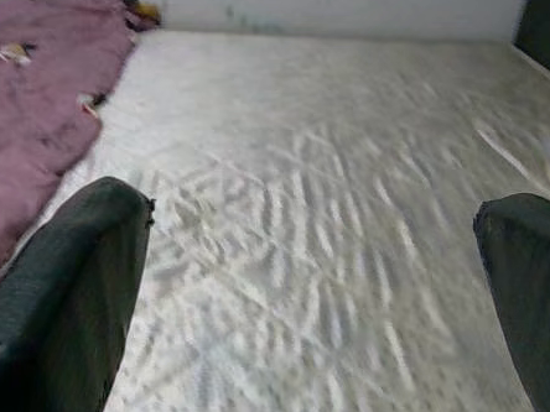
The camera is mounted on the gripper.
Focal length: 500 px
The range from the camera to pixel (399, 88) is 45.5 in.
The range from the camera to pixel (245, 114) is 39.3 in.
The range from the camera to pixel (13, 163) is 30.5 in.
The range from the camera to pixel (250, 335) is 22.1 in.
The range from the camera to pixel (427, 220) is 29.7 in.
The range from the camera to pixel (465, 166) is 35.1 in.
